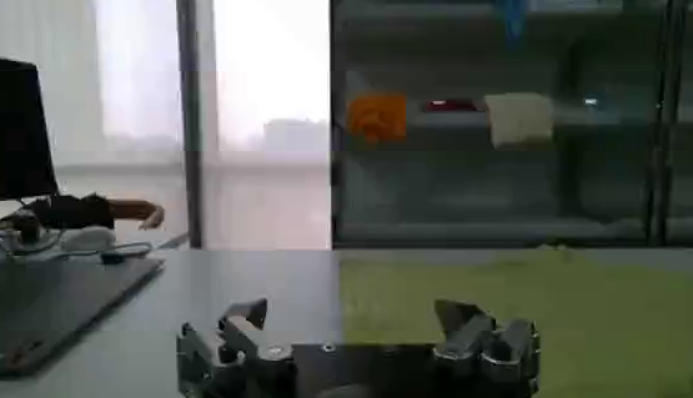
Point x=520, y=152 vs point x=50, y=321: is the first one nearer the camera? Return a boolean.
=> False
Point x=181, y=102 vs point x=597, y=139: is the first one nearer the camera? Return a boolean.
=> False
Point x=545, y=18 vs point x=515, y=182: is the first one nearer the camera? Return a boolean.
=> True
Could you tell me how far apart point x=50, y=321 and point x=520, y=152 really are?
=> Straight line: 165 cm.
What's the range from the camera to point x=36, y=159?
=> Approximately 96 cm.
